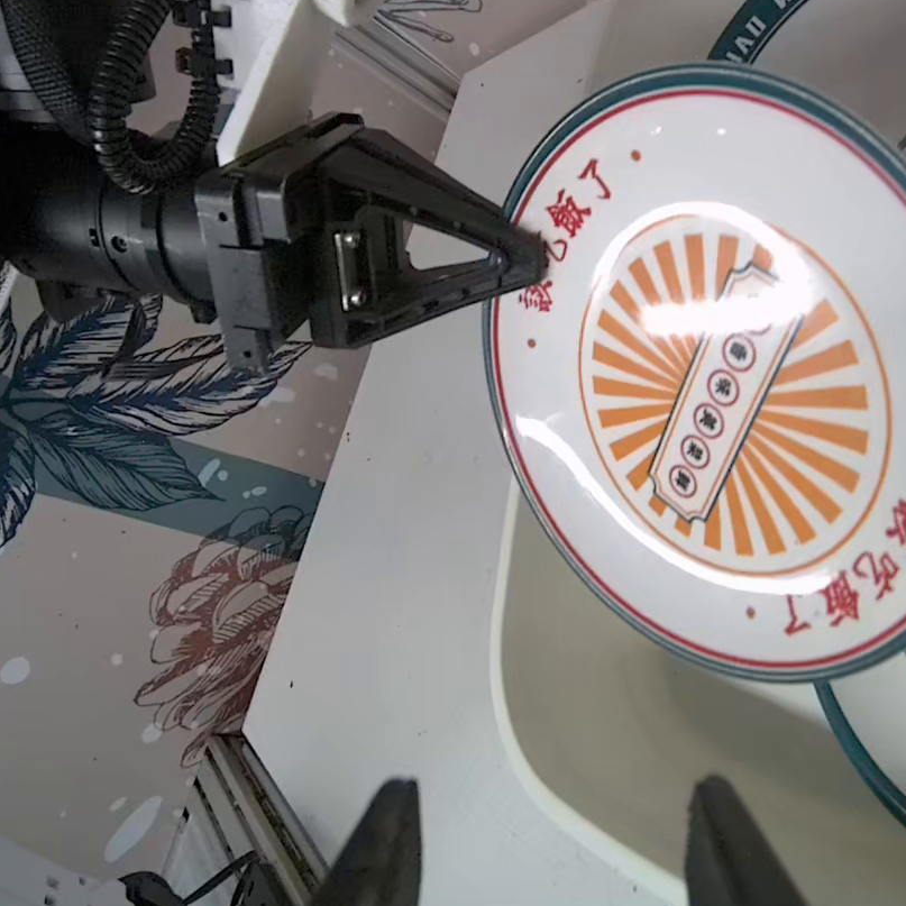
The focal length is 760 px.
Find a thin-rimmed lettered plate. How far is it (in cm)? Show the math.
Location: (747, 384)
Edges: (639, 76), (853, 669)
Size in pixels = √((853 − 639)² + (669 − 76)²) = 630 px
Real size ≈ 17.4 cm
Distance from the camera = focal length × real size / size in pixels = 760 × 17.4 / 630 = 21.0 cm
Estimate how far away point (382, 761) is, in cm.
54.6
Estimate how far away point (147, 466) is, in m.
0.761
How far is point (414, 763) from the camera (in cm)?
51.4
